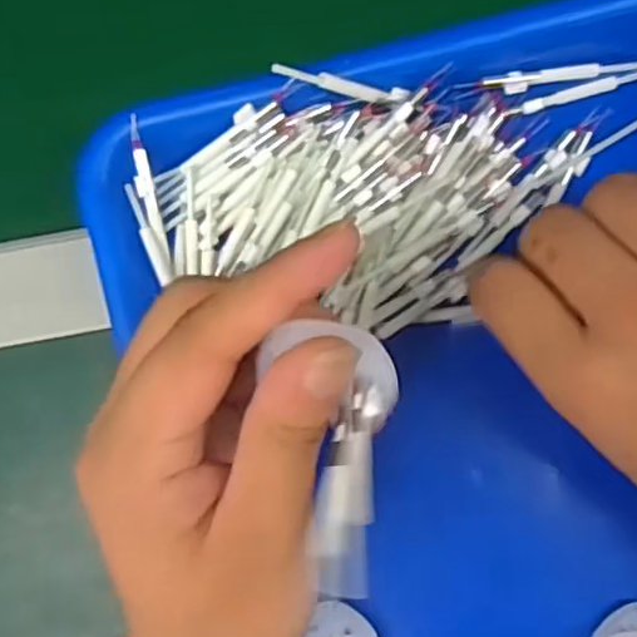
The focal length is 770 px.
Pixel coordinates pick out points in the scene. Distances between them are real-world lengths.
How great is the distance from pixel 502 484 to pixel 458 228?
0.352 ft

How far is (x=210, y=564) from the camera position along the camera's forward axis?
20.0cm

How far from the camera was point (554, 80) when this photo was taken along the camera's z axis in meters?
0.305

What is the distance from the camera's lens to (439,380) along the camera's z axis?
0.313 metres

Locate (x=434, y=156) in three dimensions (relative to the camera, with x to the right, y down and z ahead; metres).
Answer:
(0.045, -0.062, 0.301)

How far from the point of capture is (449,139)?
0.987 ft

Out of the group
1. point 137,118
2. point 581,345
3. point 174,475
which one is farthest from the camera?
point 137,118

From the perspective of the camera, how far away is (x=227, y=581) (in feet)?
0.657

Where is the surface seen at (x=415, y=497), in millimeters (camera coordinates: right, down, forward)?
(41, 74, 313)

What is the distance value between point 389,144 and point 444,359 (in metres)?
0.087

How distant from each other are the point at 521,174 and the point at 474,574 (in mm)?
163

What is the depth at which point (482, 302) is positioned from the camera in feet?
0.846

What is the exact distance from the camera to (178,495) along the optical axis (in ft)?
0.655

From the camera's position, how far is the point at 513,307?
24.7 cm

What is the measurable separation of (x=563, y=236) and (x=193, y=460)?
0.445 feet

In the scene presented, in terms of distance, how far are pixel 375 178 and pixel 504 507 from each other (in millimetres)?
144

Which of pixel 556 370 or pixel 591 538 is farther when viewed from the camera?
pixel 591 538

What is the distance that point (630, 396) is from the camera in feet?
0.726

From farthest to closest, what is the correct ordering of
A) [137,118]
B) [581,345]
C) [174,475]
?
[137,118]
[581,345]
[174,475]

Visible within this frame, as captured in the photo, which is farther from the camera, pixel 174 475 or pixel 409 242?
pixel 409 242

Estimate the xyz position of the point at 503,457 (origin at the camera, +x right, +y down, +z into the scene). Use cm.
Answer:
(7.7, 5.8, 31.4)

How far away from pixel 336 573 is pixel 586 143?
197 mm
